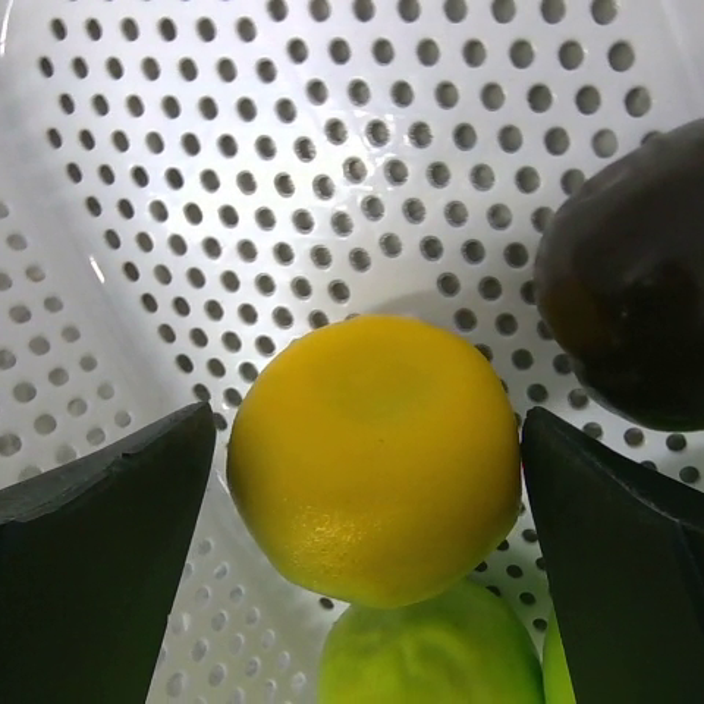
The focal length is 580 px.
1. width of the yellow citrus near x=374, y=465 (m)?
0.067 m
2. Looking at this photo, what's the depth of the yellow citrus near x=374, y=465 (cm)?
12.1 cm
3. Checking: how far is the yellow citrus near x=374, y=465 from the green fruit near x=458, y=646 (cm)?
7.4 cm
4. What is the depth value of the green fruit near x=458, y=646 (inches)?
6.3 in
